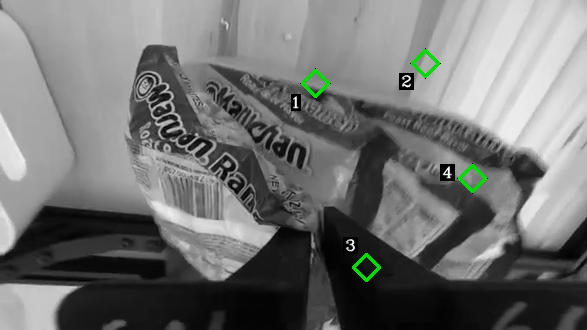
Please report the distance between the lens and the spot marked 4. The camera is 14.5 cm from the spot marked 4.
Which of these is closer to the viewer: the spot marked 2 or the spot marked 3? the spot marked 3
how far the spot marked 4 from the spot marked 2 Estimated: 11.3 cm.
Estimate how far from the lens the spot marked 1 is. Approximately 19.2 cm.
